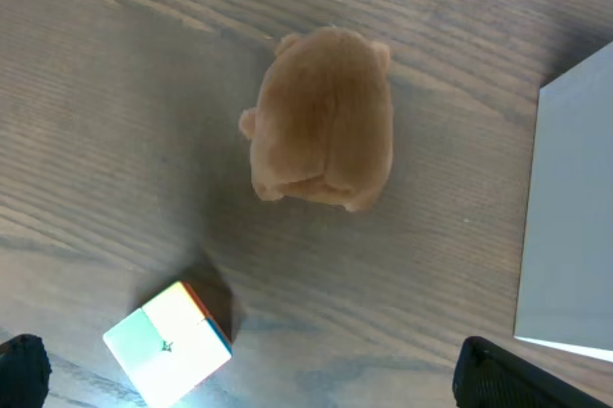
If a tracker's offset is estimated x minus true x (rightward positive), and it put the estimate on the small multicoloured cube near (169, 346) when the truth was the plush, is the offset negative or positive?
1: positive
2: negative

2

If this photo were mirrored horizontally, which would appear on the left, the small multicoloured cube near (169, 346) or the plush?
1: the plush
2: the small multicoloured cube

1

